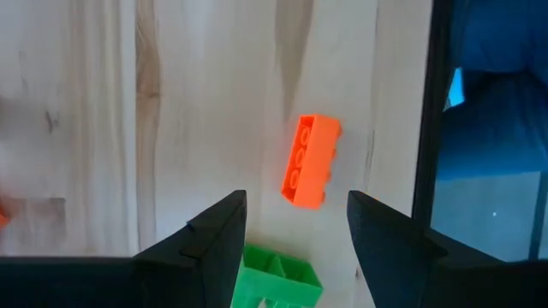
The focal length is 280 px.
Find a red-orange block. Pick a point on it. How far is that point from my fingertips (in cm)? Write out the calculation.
Where the fingertips would meet: at (301, 205), depth ~ 11.0 cm
Red-orange block: at (309, 161), depth ~ 18.3 cm
Forward = object depth - fingertip depth = 18.3 - 11.0 = 7.3 cm
Right of the fingertips ~ 1.2 cm
Down from the fingertips ~ -1.6 cm
Distance = sqrt(forward**2 + right**2 + down**2) = sqrt(7.3**2 + 1.2**2 + (-1.6)**2) = 7.6 cm
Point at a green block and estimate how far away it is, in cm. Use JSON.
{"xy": [276, 274], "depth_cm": 20.0}
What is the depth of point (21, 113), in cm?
17.0
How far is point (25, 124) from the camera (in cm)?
17.2
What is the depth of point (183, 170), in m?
0.197
